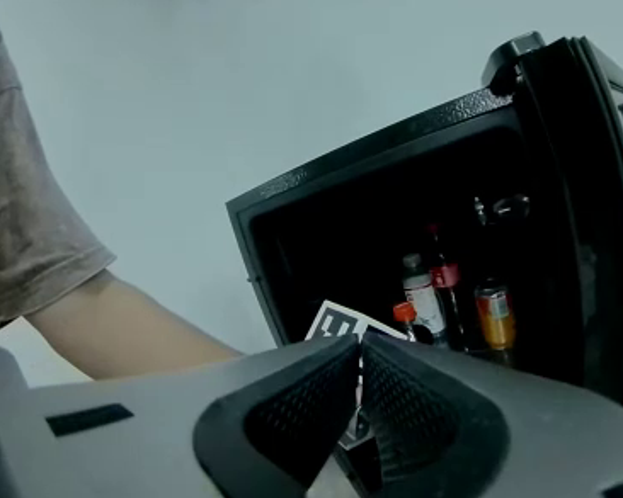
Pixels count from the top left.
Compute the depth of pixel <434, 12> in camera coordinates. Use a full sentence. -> The camera depth at pixel <434, 12> is 0.405 m.
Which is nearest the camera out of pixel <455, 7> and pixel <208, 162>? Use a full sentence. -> Between pixel <455, 7> and pixel <208, 162>, the one that comes first in depth is pixel <455, 7>.
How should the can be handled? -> Grip its sides gently, without crushing it.
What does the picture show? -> A gripper in front of an open black mini fridge holding bottles and a can, with a person's arm at the left.
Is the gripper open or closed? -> The gripper looks closed, with its fingertips touching or nearly touching.
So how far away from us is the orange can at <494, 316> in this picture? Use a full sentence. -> From the lens, the orange can at <494, 316> is about 0.379 m away.
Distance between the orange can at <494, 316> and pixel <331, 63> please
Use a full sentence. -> The distance from the orange can at <494, 316> to pixel <331, 63> is 0.725 m.
